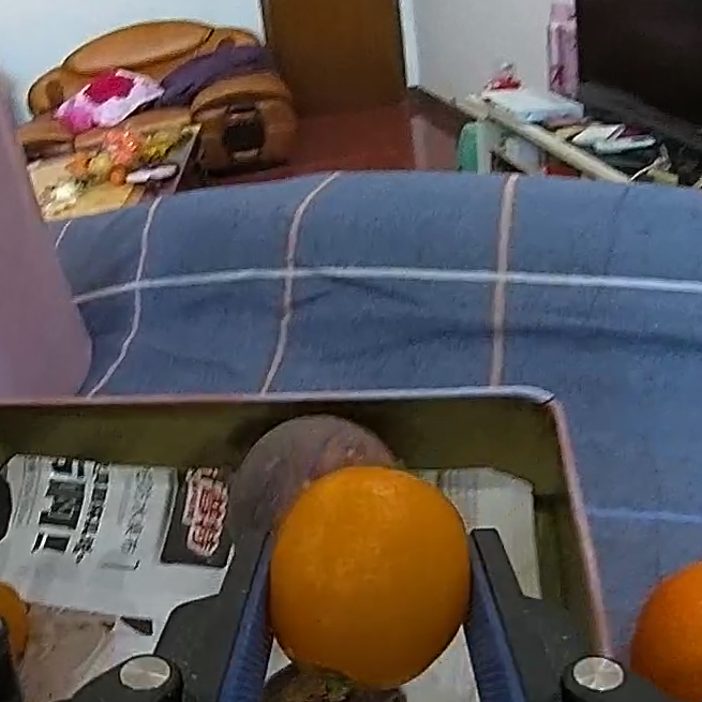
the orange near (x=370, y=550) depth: 4 inches
